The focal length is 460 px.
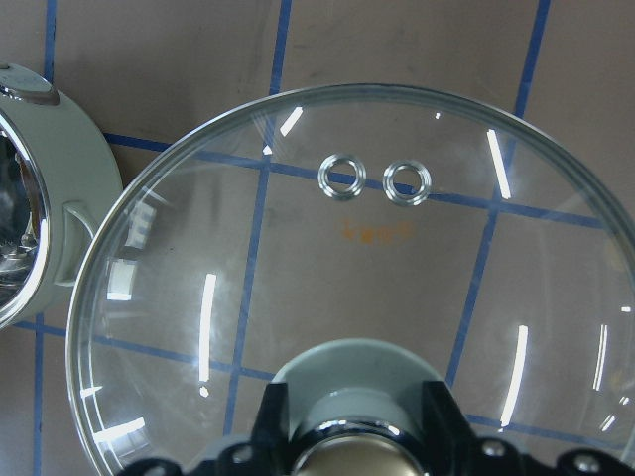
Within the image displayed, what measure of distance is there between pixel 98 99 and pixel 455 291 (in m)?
0.419

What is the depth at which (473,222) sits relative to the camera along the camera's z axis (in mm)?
440

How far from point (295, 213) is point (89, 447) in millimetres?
278

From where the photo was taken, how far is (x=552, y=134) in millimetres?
440

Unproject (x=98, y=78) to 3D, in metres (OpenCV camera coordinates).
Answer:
(-0.235, -0.163, 0.477)

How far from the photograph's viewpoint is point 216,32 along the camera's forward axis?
454mm

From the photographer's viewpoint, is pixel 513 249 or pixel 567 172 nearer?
pixel 567 172

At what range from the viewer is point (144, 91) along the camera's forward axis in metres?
0.475

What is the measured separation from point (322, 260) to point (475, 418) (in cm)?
21.3

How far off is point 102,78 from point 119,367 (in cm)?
36.5

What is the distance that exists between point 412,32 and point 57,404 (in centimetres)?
59.6

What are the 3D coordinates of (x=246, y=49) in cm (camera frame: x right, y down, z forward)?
(-7.6, -18.4, 45.4)

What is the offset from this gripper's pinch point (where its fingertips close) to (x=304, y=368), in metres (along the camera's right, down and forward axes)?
(-0.018, -0.013, 0.001)

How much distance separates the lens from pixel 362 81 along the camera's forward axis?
450mm

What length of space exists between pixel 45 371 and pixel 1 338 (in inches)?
2.62

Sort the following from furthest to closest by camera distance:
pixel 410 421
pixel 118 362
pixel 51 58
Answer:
pixel 51 58, pixel 118 362, pixel 410 421

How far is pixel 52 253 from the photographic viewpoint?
38.6cm

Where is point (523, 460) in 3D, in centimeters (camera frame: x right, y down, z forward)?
(4.7, 5.3, 10.7)

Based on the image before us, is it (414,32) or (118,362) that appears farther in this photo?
(414,32)

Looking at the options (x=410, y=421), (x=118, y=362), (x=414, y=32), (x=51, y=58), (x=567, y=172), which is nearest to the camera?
(x=410, y=421)

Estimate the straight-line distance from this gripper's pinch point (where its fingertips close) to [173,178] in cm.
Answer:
12.7

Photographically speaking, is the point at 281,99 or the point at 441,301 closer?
the point at 281,99

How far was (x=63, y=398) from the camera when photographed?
567mm

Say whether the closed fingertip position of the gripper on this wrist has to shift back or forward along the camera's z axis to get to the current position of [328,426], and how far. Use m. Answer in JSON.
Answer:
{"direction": "back", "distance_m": 0.023}

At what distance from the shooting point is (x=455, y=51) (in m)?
0.433

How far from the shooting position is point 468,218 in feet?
1.442

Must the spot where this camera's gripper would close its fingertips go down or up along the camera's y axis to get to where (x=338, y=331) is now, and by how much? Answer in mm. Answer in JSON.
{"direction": "down", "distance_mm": 38}
